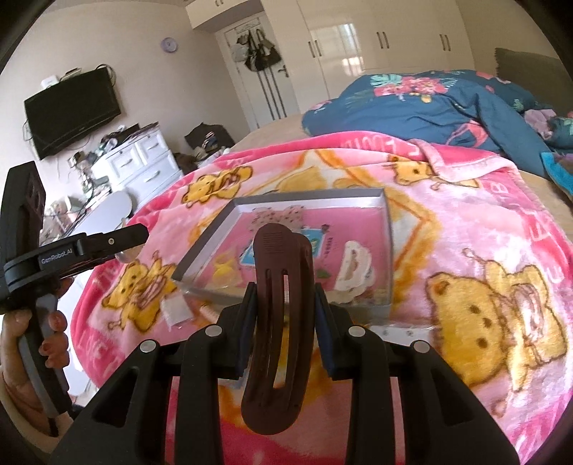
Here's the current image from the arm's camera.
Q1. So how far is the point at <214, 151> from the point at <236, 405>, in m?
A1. About 2.090 metres.

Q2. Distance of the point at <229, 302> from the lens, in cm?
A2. 26.9 centimetres, roughly.

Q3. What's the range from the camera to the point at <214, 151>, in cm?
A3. Looks like 191.3 centimetres.

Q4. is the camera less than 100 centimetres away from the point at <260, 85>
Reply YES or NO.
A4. NO.

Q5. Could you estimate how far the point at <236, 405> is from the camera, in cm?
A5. It's roughly 16.9 centimetres from the lens.

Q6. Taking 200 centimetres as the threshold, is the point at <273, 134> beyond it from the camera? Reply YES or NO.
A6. NO.

